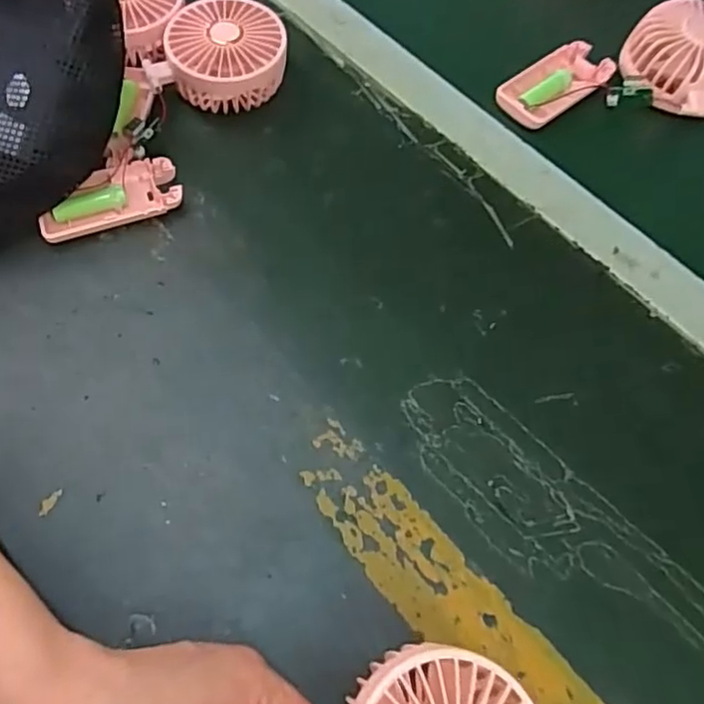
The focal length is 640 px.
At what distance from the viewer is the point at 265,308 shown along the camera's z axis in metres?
0.405

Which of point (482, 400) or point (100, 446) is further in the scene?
point (482, 400)

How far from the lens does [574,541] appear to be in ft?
1.205

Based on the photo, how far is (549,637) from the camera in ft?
1.137

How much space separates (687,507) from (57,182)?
412 mm

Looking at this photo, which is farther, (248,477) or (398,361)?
(398,361)

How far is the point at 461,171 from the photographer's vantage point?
1.500ft

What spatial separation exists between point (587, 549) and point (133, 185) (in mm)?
359

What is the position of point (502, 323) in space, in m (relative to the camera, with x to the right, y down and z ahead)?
(0.092, -0.019, 0.415)

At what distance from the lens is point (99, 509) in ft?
1.127

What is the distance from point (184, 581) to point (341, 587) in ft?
0.269

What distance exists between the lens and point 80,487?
13.67 inches

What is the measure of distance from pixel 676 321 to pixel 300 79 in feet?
1.020

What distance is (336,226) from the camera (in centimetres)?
43.7

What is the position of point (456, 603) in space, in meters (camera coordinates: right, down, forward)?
(0.052, 0.130, 0.349)

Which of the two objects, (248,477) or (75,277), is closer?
(248,477)

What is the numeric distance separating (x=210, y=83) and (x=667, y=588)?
409mm

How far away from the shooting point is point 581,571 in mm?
361

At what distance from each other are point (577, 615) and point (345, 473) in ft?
0.448

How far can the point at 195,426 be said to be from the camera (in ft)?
1.218

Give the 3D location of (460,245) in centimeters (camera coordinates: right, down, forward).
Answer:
(7.1, -7.2, 43.9)
